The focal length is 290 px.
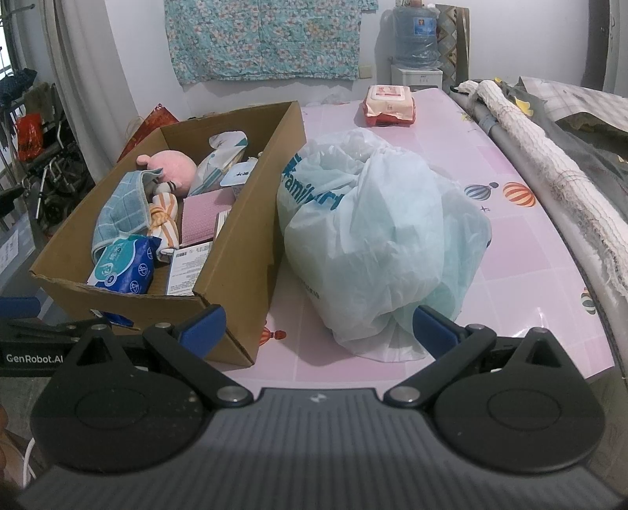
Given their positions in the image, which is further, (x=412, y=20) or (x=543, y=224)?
(x=412, y=20)

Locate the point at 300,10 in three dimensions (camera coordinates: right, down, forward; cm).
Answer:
(-11.8, -140.1, 131.5)

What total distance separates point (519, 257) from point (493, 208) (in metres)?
0.095

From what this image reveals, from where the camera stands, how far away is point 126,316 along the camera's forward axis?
0.202 metres

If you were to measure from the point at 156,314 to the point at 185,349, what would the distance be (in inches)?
5.79

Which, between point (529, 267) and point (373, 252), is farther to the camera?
point (529, 267)

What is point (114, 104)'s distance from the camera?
1.174 metres

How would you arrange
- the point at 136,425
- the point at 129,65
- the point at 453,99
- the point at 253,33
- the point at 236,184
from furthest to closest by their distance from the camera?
the point at 253,33
the point at 129,65
the point at 453,99
the point at 236,184
the point at 136,425

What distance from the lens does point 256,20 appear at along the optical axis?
1358mm

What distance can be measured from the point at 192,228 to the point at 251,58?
1.662 m

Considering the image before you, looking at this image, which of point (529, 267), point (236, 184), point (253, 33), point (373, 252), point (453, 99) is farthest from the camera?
point (253, 33)

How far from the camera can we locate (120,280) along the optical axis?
0.276 metres

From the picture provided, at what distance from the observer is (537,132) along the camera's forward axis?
0.418m

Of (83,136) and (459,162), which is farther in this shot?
(83,136)

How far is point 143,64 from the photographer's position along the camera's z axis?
1259 millimetres

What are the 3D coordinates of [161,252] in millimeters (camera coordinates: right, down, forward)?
(-212, 11, 350)

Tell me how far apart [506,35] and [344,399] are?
2.206 m

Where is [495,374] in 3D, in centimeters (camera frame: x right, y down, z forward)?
(4.3, 3.2, 5.6)

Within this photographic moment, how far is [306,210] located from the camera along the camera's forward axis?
25.7cm

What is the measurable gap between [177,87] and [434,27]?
1692 mm

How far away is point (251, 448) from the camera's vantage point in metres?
0.041

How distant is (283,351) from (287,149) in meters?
0.247

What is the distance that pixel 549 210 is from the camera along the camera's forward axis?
1.141ft
